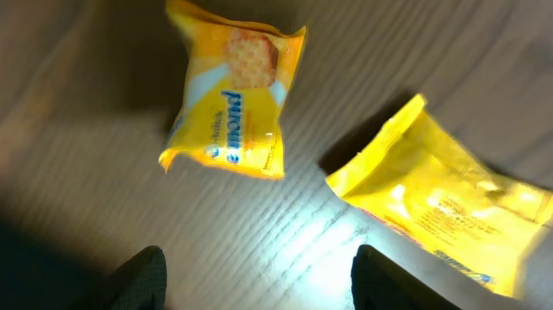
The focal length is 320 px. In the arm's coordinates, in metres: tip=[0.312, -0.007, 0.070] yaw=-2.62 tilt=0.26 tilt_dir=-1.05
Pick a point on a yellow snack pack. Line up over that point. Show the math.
Yellow snack pack: pixel (226, 133)
Going straight down, the gripper lands at: (255, 190)
Offset right in the image ≈ -0.013 m
Offset up in the image ≈ 0.035 m
Image right, in the arm's axes = (cos(yaw), sin(yaw)) = (cos(-2.62), sin(-2.62)) = (-0.867, -0.498)
Image up, in the arm's axes = (-sin(yaw), cos(yaw)) = (0.498, -0.867)
Move = offset right × image right + offset up × image up = -0.013 × (-0.867, -0.498) + 0.035 × (0.498, -0.867) = (0.029, -0.024) m
New position = tip + move = (0.312, -0.007) + (0.029, -0.024) = (0.341, -0.031) m
Distance to move = √(0.029² + (-0.024)²) = 0.038 m
Lined up before the move (within 0.02 m)? 0.038 ≥ 0.02, so no
